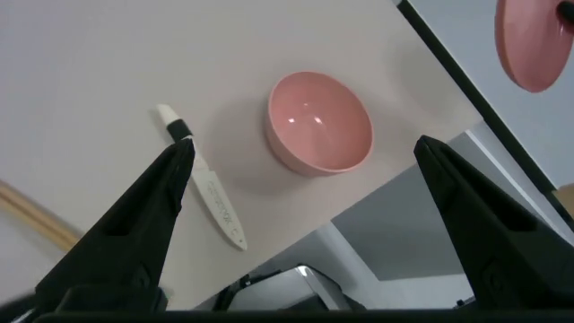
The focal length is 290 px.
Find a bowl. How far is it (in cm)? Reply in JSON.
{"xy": [317, 121], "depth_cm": 48.7}
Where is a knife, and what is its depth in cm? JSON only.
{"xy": [204, 176], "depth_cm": 40.3}
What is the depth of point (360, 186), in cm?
47.4
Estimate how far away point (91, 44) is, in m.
0.471
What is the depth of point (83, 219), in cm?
33.2
